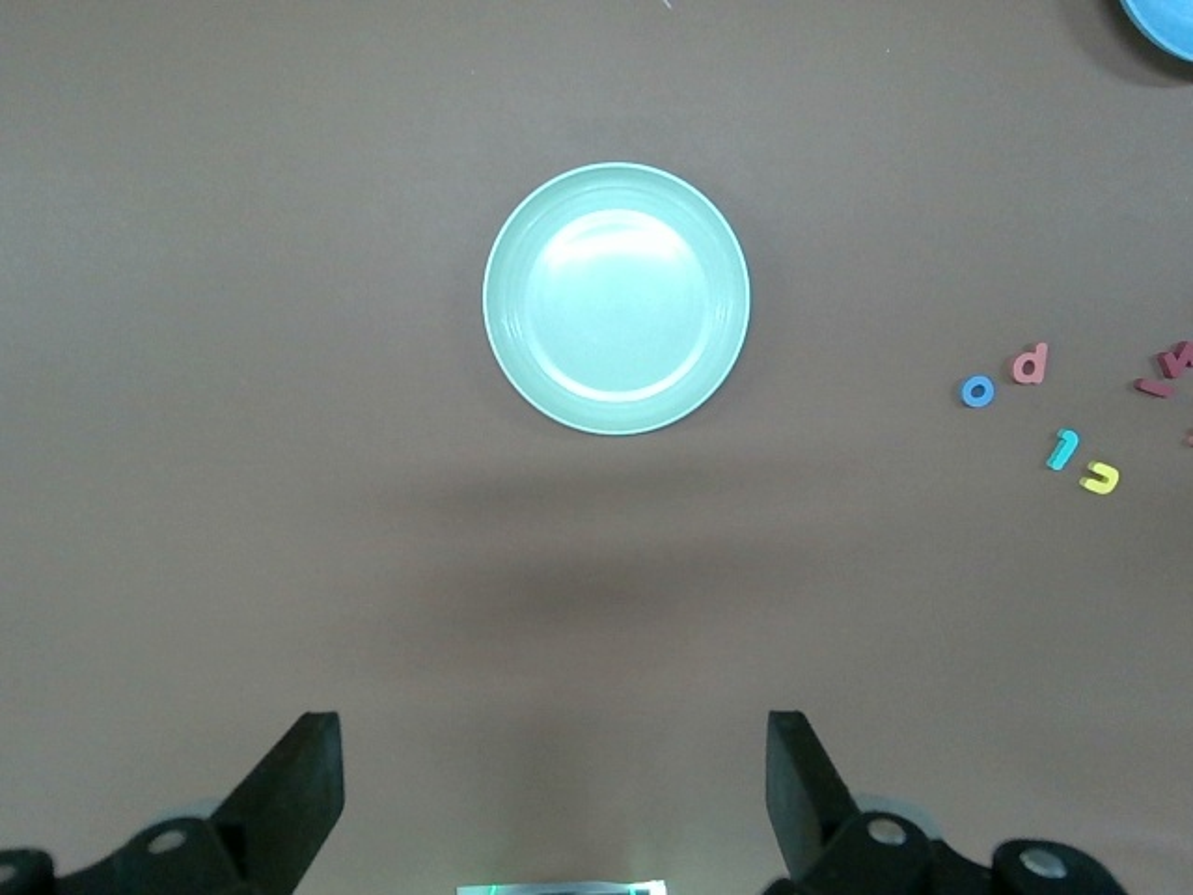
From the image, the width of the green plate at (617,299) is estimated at 20 centimeters.
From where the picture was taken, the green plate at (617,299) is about 55 centimeters away.
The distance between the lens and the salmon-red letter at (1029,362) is 57 centimeters.
